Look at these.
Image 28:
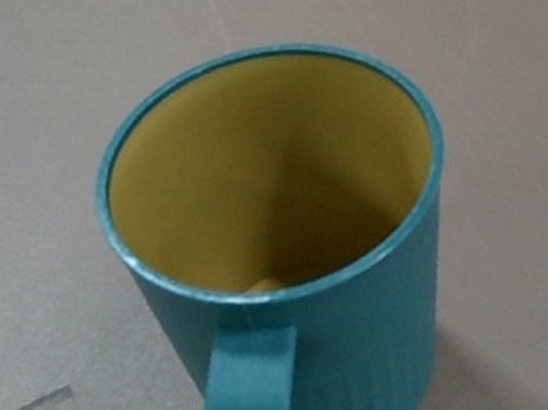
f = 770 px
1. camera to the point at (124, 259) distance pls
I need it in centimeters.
Roughly 17.1 cm from the viewpoint.
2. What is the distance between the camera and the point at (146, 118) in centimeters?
Maybe 20.1 cm.
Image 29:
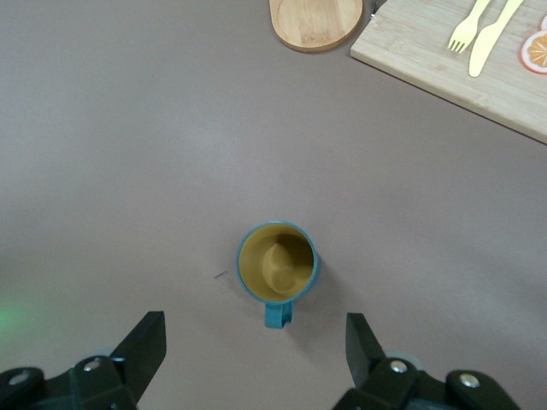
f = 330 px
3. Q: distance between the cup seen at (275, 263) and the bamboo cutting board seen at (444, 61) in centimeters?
I'd say 34.6 cm.
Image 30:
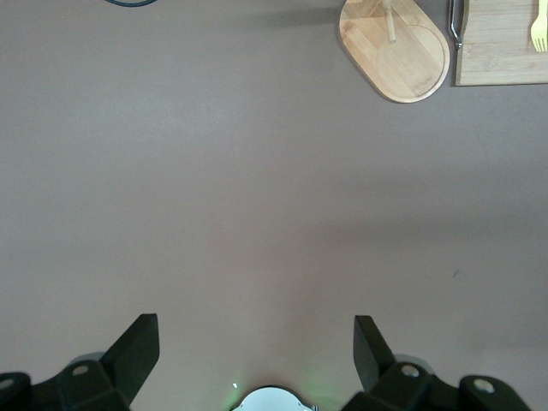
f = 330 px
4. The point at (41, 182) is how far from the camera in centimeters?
The camera is 63.7 cm from the point at (41, 182).
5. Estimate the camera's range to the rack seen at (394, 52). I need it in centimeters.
The rack seen at (394, 52) sits about 57.2 cm away.
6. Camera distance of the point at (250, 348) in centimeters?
Close to 70.4 cm.
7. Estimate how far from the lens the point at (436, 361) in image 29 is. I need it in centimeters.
Depth: 36.4 cm.
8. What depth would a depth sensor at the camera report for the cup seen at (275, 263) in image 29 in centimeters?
Approximately 42.6 cm.
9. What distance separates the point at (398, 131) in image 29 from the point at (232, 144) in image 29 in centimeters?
They're about 23.1 cm apart.
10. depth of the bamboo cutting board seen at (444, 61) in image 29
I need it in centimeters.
It's 43.2 cm away.
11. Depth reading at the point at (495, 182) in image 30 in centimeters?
Roughly 62.5 cm.
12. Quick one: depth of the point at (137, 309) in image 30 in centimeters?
69.1 cm, roughly.
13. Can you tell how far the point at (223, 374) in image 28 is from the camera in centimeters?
Close to 16.1 cm.
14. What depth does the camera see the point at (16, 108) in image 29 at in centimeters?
About 59.1 cm.
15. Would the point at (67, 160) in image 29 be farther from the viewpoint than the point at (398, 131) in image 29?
Yep.
